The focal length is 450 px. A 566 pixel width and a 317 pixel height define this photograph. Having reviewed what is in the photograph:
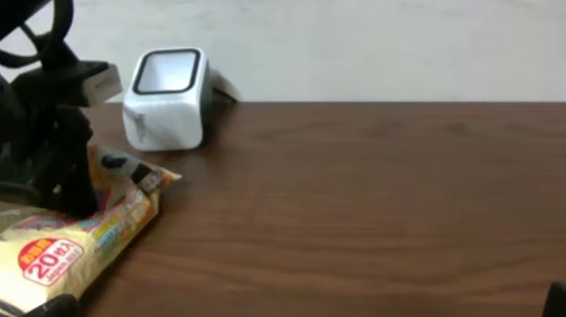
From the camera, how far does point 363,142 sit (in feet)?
1.661

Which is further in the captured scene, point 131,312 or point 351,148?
point 351,148

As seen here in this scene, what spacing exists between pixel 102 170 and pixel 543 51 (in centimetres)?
51.8

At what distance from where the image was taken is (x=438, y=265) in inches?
12.96

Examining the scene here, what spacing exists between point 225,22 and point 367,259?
0.379 m

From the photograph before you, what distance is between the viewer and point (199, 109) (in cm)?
50.4

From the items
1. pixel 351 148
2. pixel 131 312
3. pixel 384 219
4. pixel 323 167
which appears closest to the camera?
pixel 131 312

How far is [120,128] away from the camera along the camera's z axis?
1.946 feet

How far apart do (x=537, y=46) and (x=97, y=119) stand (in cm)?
58.0

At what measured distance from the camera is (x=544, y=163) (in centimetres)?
43.6

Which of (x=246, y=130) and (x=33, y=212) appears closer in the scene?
(x=33, y=212)

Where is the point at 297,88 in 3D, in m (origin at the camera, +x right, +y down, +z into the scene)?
(0.021, -0.095, 0.616)

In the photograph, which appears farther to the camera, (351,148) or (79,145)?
(351,148)

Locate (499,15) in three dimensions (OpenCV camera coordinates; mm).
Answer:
(258, -171, 524)

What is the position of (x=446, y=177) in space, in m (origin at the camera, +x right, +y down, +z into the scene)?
(0.160, 0.018, 0.430)

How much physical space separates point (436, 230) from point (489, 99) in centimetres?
29.1

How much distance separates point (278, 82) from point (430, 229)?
32.4cm

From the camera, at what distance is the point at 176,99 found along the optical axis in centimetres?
50.0

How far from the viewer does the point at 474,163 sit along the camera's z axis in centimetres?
44.8

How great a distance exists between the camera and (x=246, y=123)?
0.577m

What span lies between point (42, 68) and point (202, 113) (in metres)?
0.195

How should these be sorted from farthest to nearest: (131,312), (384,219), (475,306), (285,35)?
(285,35), (384,219), (131,312), (475,306)

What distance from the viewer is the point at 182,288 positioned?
33.5cm
